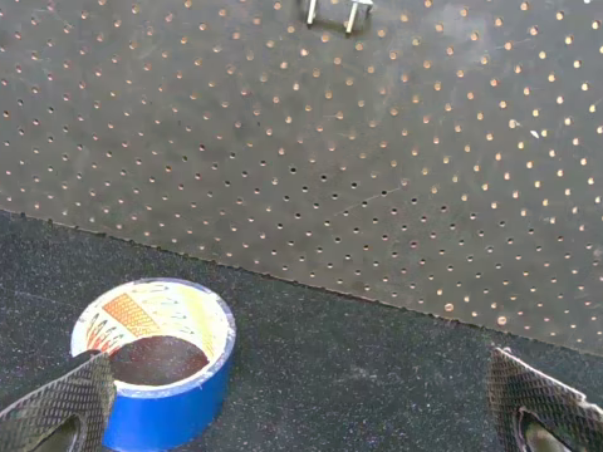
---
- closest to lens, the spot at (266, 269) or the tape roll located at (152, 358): tape roll located at (152, 358)
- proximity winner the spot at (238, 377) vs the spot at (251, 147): spot at (238, 377)
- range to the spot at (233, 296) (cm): 35
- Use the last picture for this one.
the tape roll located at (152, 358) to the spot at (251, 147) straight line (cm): 18
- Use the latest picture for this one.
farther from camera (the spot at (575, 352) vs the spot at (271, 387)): spot at (575, 352)
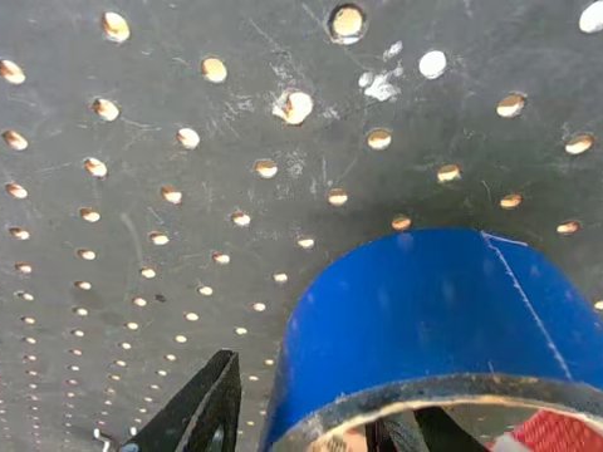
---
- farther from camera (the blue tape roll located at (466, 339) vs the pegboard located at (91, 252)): pegboard
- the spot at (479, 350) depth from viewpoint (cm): 6
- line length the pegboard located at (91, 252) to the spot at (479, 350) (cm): 11
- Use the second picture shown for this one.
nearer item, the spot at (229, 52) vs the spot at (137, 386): spot at (229, 52)
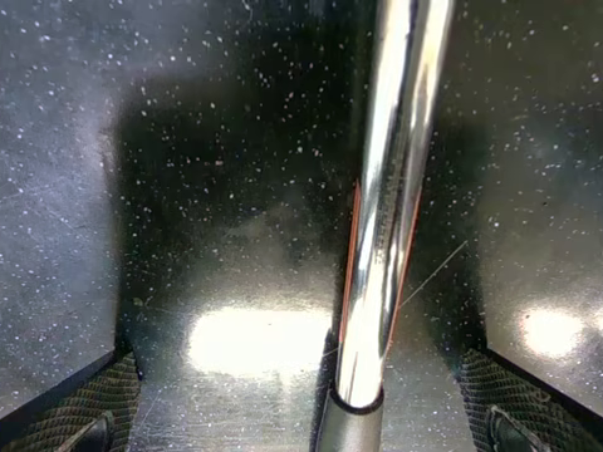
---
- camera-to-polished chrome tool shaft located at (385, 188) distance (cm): 7
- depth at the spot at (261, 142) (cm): 7
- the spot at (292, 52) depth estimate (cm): 7
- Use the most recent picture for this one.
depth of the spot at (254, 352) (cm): 10
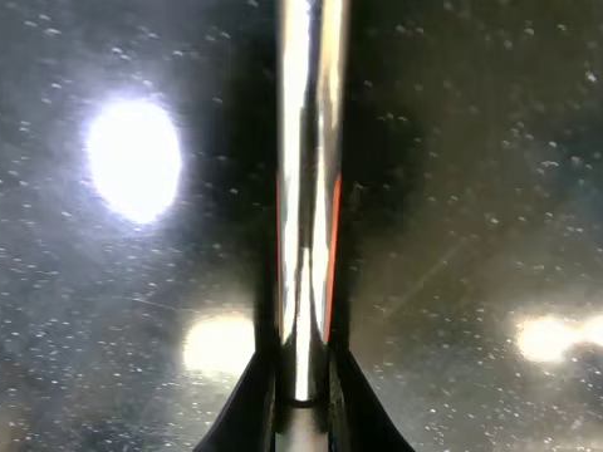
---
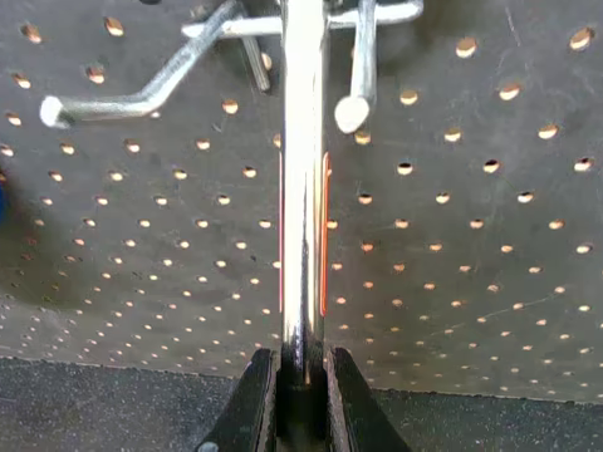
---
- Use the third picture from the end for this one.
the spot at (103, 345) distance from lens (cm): 10
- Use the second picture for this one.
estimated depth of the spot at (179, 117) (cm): 8
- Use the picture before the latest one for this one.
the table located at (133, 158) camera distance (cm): 8
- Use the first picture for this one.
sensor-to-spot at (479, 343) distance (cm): 37
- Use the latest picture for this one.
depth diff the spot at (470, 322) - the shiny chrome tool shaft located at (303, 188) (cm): 12
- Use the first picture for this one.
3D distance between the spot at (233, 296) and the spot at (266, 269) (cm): 5
